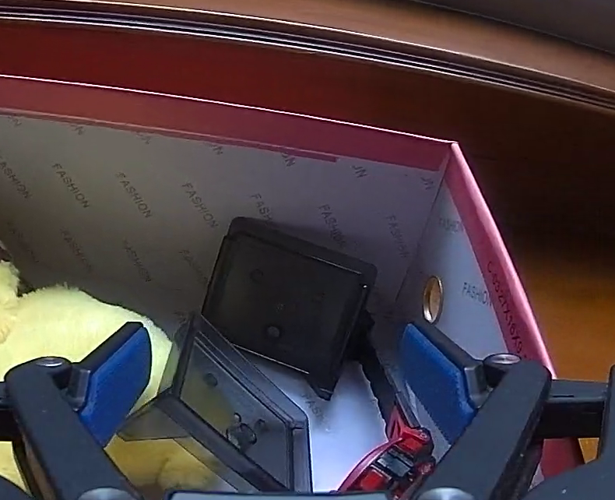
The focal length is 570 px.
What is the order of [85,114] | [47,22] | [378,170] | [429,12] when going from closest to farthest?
1. [85,114]
2. [378,170]
3. [47,22]
4. [429,12]

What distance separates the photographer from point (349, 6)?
0.317 metres

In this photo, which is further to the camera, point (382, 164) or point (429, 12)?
point (429, 12)

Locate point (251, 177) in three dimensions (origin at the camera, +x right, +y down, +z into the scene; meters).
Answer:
(-0.020, -0.026, 0.207)

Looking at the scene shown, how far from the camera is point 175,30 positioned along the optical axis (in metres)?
0.263

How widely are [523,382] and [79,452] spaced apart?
0.068 meters

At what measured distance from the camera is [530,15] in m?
0.365

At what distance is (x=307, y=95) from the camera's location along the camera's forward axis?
0.944 feet

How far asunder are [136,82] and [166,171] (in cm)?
10.1

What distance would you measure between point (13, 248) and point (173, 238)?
0.226ft

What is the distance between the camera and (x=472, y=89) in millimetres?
289

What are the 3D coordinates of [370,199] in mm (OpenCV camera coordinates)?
(23, -18, 213)

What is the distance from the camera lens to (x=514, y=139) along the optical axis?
0.310 meters

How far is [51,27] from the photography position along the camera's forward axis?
255 mm

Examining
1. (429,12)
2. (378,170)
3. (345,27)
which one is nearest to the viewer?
(378,170)

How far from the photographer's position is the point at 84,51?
264 mm

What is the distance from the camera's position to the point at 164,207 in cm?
21.2

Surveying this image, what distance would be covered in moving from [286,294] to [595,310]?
0.189m

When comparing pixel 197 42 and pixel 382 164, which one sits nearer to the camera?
pixel 382 164

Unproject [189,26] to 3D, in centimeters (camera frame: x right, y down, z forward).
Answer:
(-5.8, -10.9, 26.5)

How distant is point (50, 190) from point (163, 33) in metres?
0.105

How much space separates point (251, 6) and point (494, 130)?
0.148 metres

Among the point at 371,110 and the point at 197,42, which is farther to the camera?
the point at 371,110
